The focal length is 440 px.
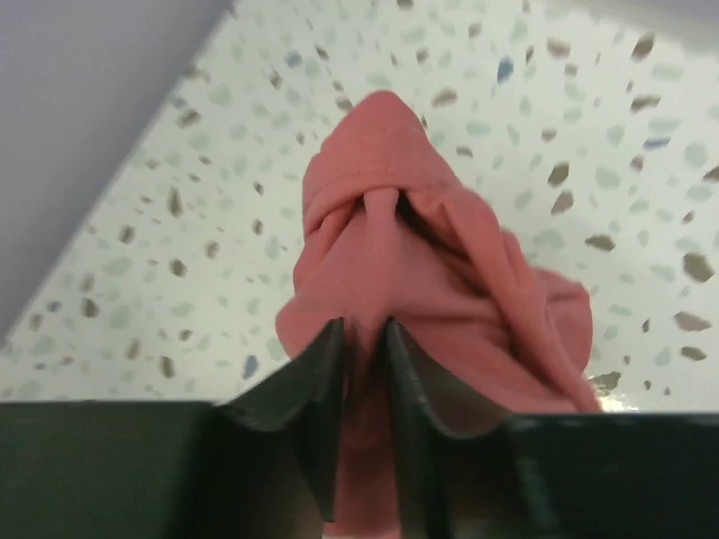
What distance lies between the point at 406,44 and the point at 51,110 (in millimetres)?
337

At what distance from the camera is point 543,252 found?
0.33 meters

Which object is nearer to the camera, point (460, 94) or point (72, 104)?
point (460, 94)

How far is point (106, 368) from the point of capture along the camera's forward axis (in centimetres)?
41.5

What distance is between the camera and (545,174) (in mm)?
338

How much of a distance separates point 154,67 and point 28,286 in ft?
0.88

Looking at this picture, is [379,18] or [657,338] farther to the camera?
[379,18]

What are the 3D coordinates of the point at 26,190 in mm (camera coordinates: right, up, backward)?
(-337, 85, -430)

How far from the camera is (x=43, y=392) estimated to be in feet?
1.41

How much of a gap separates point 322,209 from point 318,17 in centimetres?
34.4

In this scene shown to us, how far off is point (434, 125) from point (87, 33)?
1.078ft

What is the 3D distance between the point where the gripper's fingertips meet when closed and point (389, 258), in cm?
2.5

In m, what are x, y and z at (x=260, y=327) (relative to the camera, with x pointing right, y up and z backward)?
(-0.093, -0.044, -0.379)

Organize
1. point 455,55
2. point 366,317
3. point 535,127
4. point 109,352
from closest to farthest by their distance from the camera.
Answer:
point 366,317
point 535,127
point 455,55
point 109,352

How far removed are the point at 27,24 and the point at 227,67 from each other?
162 millimetres

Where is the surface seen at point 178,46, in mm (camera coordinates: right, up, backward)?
(-204, 246, -468)

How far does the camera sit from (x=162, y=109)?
0.46 m

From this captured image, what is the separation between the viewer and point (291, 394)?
0.08 m

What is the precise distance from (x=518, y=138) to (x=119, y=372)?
0.41m

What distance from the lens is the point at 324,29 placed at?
42.3cm

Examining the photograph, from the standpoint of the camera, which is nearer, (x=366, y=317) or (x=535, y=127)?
(x=366, y=317)

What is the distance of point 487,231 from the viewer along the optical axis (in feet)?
0.53

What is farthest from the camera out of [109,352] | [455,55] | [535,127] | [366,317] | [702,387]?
[109,352]

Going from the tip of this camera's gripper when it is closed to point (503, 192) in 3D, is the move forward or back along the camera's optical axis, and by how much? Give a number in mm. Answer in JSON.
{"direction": "forward", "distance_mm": 195}

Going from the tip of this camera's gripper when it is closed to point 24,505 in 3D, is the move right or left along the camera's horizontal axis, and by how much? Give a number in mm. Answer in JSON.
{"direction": "left", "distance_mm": 22}

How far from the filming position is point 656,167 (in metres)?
0.32

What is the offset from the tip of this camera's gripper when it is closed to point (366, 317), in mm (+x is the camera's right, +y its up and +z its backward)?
(1, 5, 6)
